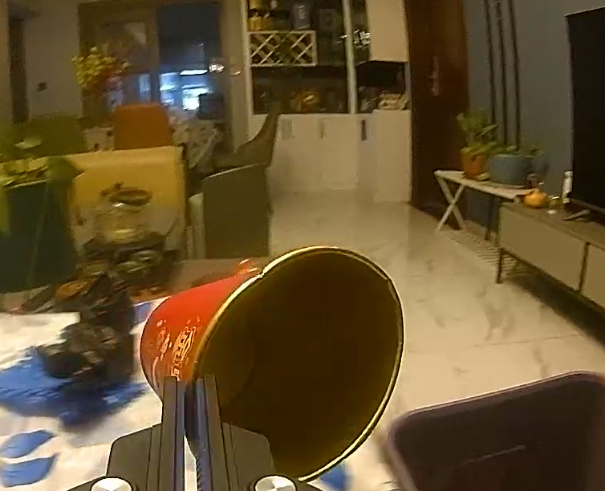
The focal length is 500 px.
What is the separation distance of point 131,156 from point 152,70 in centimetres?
299.2

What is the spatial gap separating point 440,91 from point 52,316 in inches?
148.96

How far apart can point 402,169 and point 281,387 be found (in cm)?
448.2

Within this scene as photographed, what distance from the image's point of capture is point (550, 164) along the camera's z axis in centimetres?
239.2

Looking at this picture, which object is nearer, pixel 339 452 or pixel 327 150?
pixel 339 452

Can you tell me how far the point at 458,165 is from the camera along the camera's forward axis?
355.0 centimetres

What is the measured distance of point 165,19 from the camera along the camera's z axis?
4605 millimetres

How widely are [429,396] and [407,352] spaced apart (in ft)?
0.97

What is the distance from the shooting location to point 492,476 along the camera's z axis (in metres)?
0.39

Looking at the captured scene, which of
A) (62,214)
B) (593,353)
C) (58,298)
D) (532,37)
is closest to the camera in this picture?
(62,214)

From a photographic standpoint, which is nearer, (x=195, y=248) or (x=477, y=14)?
(x=195, y=248)

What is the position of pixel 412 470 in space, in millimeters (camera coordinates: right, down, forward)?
(95, 176, 365)

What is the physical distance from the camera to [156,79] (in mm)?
4730

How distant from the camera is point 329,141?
490.4 cm

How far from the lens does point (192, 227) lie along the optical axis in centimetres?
220.6

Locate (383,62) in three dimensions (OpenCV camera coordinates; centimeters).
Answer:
(80.1, -166.8, 436.3)

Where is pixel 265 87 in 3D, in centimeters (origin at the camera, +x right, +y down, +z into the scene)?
(-32.9, -158.3, 483.1)

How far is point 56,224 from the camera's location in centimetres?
62.9

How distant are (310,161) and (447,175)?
82.27 inches

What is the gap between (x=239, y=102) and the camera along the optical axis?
481.3 cm

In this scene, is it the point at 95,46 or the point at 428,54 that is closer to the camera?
the point at 428,54

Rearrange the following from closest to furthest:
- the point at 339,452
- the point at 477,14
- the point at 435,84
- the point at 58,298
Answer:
the point at 339,452 → the point at 58,298 → the point at 477,14 → the point at 435,84

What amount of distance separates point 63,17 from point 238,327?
17.955 feet
